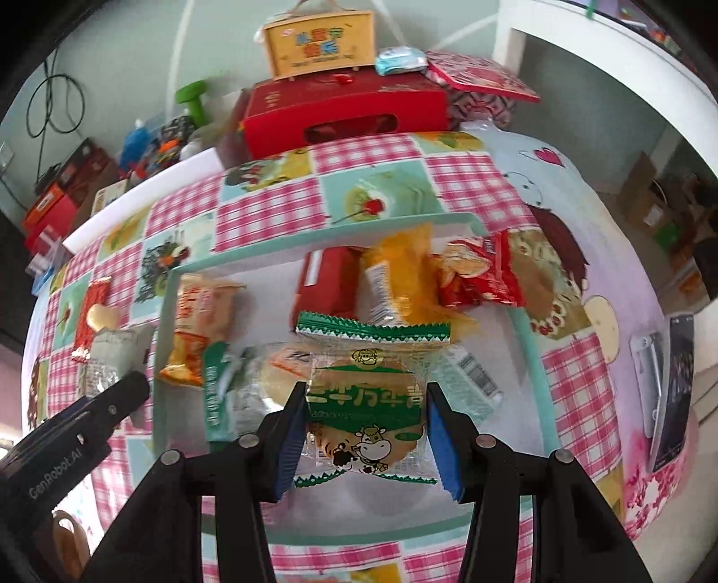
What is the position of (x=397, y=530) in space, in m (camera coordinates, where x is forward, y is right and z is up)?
(0.146, 0.023, -0.147)

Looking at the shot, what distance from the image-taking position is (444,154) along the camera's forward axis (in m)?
0.282

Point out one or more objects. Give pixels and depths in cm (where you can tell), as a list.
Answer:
- phone (673, 395)
- green-and-white biscuit packet (366, 395): 10.3 cm

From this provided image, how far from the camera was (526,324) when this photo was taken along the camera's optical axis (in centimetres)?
17.5

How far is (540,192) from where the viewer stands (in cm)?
25.9

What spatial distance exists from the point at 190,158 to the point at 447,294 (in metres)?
0.393

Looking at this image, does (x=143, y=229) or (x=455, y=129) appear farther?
(x=455, y=129)

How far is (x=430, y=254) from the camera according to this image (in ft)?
0.608

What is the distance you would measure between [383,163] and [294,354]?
0.240m

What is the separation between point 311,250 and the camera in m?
0.230

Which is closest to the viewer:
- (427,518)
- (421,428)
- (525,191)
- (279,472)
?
(279,472)

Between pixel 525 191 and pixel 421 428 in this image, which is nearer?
pixel 421 428

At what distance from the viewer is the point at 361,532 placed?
0.148 meters

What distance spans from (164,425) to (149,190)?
356mm

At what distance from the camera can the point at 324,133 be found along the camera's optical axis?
0.360 metres

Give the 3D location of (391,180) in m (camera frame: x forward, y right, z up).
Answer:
(0.273, 0.029, 0.148)

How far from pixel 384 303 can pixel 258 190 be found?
0.745 ft

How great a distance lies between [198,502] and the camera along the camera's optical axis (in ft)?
0.191
